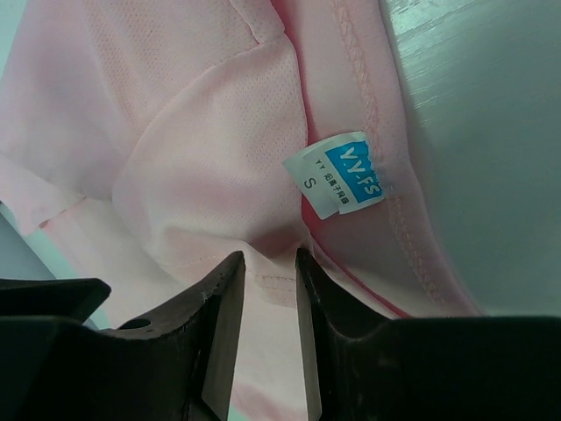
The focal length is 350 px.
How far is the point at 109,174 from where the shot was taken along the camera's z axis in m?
0.204

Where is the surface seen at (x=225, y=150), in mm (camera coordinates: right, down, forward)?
(-21, -23, 127)

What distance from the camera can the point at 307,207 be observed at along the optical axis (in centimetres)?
12.2

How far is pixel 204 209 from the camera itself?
15.1 centimetres

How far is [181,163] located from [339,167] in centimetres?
7.6

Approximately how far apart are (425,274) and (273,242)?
59 mm

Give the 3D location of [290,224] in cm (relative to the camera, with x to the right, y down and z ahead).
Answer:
(0.3, 0.5, 13.2)

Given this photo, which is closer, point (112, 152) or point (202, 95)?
point (202, 95)

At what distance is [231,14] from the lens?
9.8 cm

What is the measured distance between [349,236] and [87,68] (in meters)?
0.138

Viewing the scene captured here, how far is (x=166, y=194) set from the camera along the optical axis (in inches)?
6.57

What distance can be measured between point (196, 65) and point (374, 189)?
0.072 m

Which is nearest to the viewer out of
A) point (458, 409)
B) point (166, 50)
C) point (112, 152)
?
point (458, 409)

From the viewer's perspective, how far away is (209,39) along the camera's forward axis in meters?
0.108

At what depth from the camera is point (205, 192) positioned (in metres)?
0.146

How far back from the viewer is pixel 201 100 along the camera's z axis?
12.4cm

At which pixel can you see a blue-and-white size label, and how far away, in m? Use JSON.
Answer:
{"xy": [335, 174], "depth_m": 0.107}

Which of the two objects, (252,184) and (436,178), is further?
(252,184)
